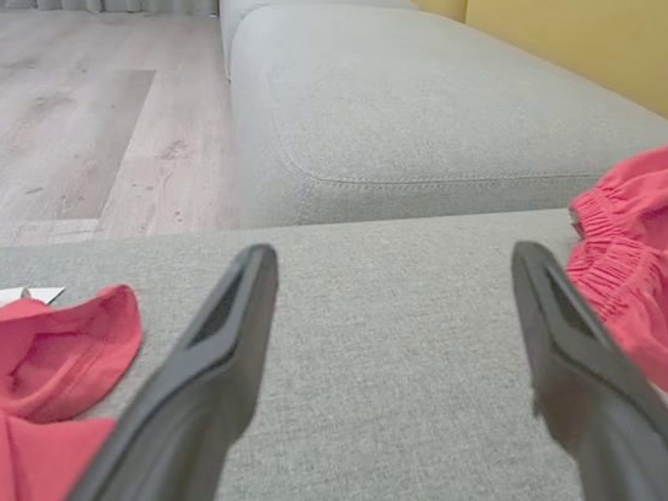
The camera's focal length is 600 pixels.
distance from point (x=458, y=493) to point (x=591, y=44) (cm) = 100
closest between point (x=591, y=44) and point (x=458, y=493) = point (x=458, y=493)
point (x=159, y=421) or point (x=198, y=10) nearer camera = point (x=159, y=421)
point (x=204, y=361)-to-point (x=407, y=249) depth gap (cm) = 28
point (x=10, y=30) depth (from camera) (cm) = 271
